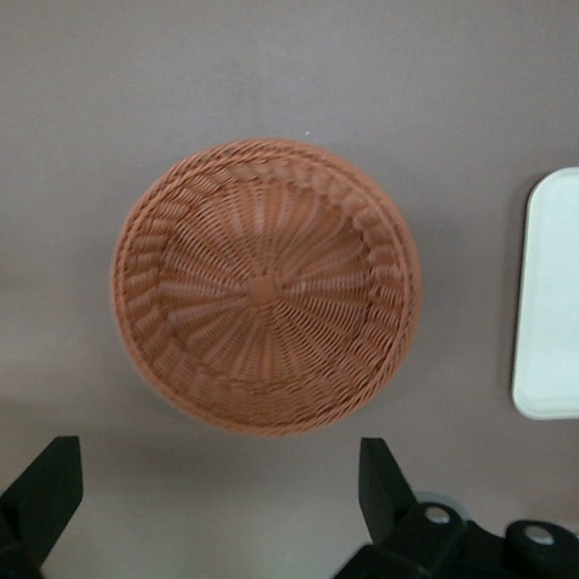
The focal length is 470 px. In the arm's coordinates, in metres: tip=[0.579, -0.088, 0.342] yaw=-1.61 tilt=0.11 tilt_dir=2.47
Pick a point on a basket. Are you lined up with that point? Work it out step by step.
Basket: pixel (266, 288)
Where the gripper would land: (266, 263)
Gap right in the image ~ 0.000 m
Gap up in the image ~ -0.026 m
Image right, in the arm's axes = (cos(yaw), sin(yaw)) = (cos(-1.61), sin(-1.61)) = (-0.039, -0.999)
Image up, in the arm's axes = (-sin(yaw), cos(yaw)) = (0.999, -0.039)
Move = gap right * image right + gap up * image up = 0.000 * (-0.039, -0.999) + (-0.026) * (0.999, -0.039) = (-0.026, 0.001) m
Target = tip + move = (0.579, -0.088) + (-0.026, 0.001) = (0.553, -0.087) m
Distance to move = sqrt((-0.026)**2 + 0.001**2) = 0.026 m
Lined up (within 0.02 m)? 0.026 >= 0.02, so no
